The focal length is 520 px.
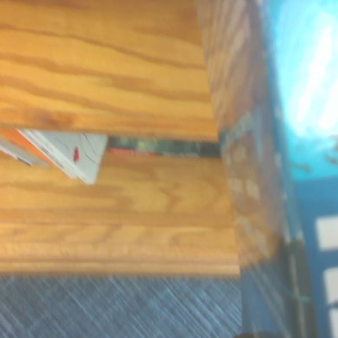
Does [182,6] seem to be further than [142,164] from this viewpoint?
No

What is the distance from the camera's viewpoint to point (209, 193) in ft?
3.258

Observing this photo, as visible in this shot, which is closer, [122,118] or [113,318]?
[122,118]

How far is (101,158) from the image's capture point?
95.6 centimetres

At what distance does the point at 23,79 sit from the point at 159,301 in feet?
2.064

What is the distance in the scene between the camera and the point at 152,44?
612 millimetres

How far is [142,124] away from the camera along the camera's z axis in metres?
0.574

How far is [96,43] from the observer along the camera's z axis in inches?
23.32

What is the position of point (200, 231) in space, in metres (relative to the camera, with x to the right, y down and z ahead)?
(0.057, 0.116, 0.970)

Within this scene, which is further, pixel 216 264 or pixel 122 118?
pixel 216 264

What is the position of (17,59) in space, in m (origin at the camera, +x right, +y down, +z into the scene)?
(-0.164, -0.119, 0.562)

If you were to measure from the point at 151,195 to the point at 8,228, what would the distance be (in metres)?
0.256

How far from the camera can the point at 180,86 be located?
0.603 metres

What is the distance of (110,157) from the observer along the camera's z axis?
38.12 inches

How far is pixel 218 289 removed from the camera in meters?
1.090

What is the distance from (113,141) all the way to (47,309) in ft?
1.138

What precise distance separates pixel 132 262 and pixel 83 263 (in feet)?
0.284

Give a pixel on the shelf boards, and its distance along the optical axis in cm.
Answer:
(40, 35), 57.8 cm
